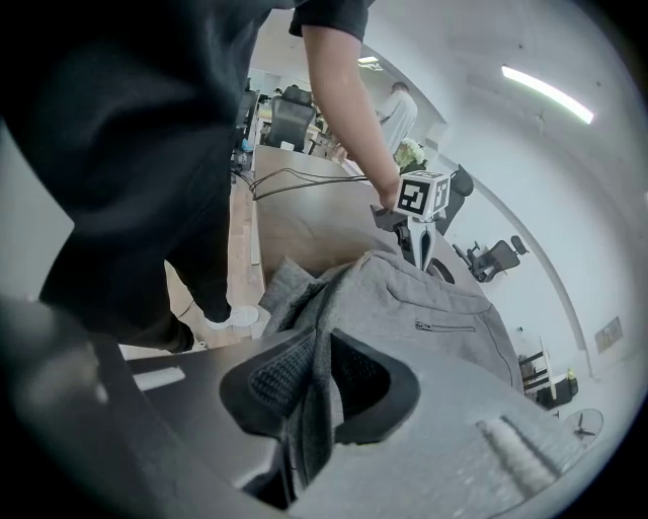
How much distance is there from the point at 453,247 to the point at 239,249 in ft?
6.016

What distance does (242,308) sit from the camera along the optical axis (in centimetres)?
85.7

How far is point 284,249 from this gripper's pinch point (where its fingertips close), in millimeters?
159

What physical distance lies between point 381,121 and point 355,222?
5.432ft

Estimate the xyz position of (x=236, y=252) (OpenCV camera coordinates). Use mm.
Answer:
(-686, -13, 1091)

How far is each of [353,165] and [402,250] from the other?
537 mm

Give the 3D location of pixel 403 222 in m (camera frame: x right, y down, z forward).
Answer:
(0.148, -0.060, 0.267)

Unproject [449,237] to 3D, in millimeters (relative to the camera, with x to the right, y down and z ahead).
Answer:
(2566, -348, 2641)

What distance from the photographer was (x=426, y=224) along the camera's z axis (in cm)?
27.0

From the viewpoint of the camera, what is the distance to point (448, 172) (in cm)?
250.7

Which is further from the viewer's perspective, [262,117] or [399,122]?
[262,117]

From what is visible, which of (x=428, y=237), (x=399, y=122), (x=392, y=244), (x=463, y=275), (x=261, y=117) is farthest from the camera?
(x=261, y=117)

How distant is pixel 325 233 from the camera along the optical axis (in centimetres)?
30.4

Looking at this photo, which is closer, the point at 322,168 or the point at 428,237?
the point at 428,237

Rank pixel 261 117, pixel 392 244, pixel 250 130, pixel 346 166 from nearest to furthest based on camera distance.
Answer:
pixel 392 244, pixel 346 166, pixel 261 117, pixel 250 130

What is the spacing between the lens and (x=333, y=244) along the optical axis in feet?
0.955

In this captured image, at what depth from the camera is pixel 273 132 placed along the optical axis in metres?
1.378

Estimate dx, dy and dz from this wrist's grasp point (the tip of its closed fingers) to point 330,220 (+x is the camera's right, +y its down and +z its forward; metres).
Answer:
(0.020, -0.130, 0.234)

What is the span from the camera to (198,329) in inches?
28.10

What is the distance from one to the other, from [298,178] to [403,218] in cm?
32.6

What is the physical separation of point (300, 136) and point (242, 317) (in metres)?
1.861

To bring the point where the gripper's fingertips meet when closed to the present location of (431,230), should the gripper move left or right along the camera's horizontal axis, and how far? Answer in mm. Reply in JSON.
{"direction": "right", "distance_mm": 233}

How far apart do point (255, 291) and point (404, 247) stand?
962 mm

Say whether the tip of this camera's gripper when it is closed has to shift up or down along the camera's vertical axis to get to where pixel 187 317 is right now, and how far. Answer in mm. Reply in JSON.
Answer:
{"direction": "down", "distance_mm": 343}

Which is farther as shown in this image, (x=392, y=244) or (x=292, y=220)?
(x=392, y=244)

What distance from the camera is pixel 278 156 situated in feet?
1.697

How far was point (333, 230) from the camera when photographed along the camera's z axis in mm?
320
